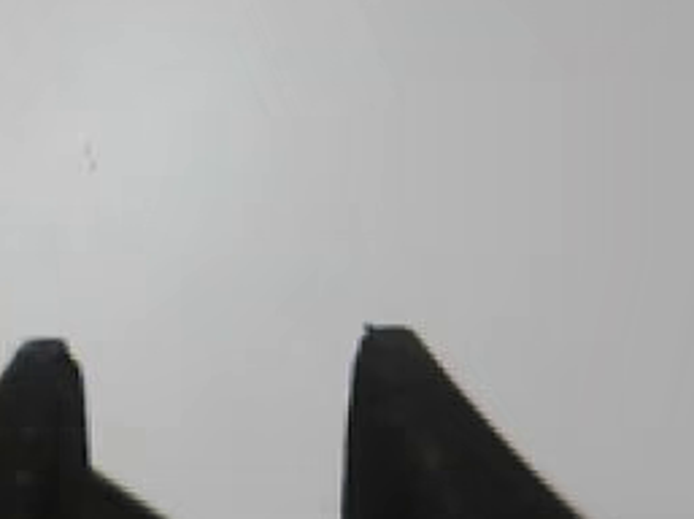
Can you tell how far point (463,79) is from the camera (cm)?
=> 35.2
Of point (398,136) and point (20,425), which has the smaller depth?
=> point (20,425)
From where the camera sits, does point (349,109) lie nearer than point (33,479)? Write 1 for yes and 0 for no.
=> 0
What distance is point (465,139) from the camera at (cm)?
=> 34.7
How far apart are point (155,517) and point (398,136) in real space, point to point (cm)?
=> 11.4
